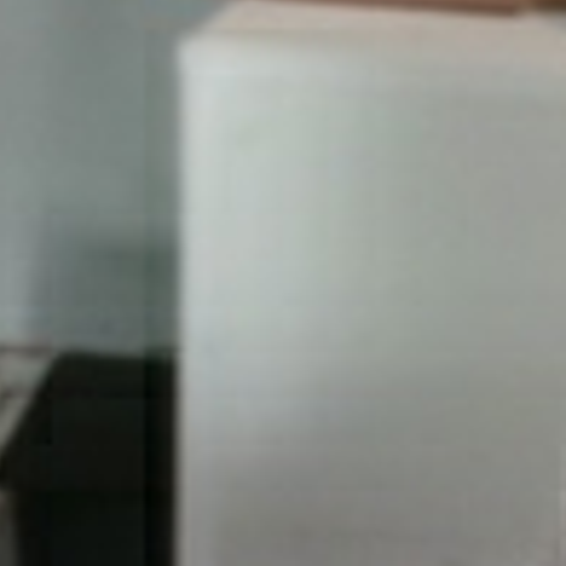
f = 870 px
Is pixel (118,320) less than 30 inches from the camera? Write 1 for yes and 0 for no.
1
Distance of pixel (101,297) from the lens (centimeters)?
Looks like 34.6 centimeters.
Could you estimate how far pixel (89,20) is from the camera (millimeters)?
Depth: 302 millimeters.
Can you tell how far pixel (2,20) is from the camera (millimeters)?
Close to 303 millimeters.
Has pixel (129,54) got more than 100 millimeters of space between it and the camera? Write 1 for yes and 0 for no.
1
